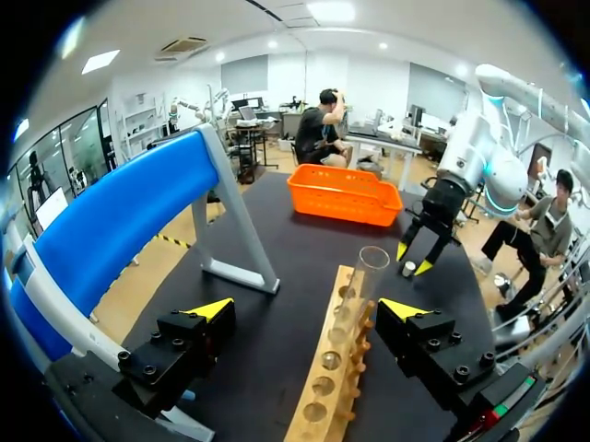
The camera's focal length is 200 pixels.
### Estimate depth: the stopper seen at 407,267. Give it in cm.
About 34.4cm

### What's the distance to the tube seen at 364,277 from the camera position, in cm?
About 11.7cm

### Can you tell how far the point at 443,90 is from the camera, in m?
About 3.083m

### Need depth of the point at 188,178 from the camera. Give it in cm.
About 16.7cm

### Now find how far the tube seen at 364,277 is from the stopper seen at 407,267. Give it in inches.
About 11.2in

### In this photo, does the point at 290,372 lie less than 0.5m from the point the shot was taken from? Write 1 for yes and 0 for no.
1

